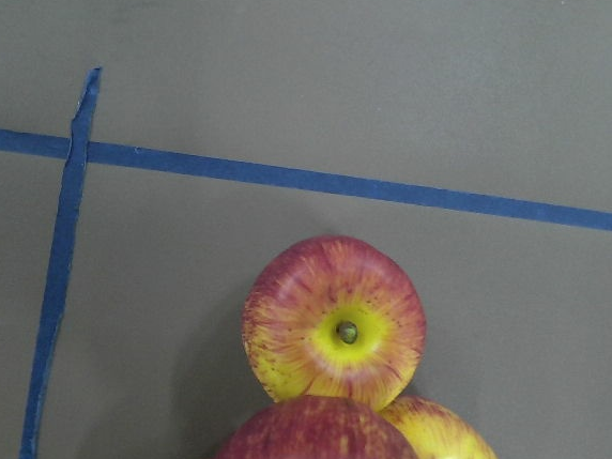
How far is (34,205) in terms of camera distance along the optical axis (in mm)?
219

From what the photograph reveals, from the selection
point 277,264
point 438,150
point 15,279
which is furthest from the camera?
point 438,150

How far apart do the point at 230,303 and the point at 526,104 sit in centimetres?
18.1

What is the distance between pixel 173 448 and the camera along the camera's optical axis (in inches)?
8.73

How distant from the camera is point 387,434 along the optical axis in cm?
15.6

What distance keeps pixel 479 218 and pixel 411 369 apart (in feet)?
0.314

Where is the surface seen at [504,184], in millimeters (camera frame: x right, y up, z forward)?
(100, 23, 253)

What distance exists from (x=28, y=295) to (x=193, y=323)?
2.86 inches

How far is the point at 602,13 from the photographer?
0.268 m

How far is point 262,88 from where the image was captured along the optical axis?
0.239 meters

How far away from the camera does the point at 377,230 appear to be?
0.786 ft

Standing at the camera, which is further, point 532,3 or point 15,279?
point 532,3

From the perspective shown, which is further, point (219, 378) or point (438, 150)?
point (438, 150)

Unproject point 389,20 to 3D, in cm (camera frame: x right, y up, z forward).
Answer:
(4.2, 10.5, 25.0)

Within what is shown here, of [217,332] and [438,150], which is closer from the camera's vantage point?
[217,332]

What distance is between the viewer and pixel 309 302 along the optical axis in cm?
18.1

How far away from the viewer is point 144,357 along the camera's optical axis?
222mm

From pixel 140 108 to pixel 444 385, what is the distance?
19.4 centimetres

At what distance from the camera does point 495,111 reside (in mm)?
254

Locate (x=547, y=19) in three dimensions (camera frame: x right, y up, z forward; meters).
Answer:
(0.127, 0.111, 0.262)

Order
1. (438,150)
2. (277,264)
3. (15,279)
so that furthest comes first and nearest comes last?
(438,150), (15,279), (277,264)

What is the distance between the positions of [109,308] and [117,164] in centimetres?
6.6

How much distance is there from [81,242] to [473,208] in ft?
0.613
